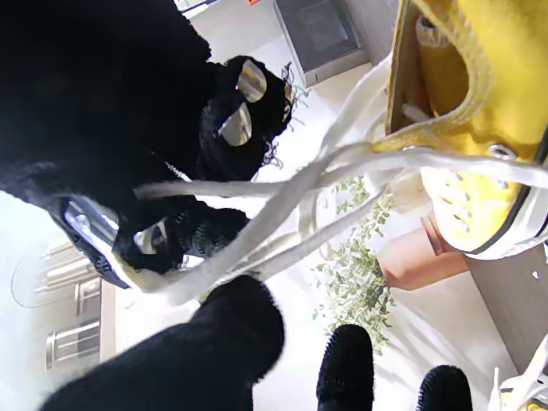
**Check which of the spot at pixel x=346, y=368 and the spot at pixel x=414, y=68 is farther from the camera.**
The spot at pixel x=414, y=68 is deeper.

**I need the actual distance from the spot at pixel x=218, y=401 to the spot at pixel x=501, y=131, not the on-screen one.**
My estimate is 10.2 cm.

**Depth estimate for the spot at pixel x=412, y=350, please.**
The depth is 51.5 cm.

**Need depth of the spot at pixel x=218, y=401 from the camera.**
The spot at pixel x=218, y=401 sits about 6.2 cm away.

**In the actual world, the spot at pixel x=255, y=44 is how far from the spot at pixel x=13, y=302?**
~62.7 cm

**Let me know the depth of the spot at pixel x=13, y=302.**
The spot at pixel x=13, y=302 sits about 77.8 cm away.

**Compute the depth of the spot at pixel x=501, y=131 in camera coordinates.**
I'd say 11.7 cm.

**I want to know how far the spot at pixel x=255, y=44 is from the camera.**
Roughly 84.8 cm.

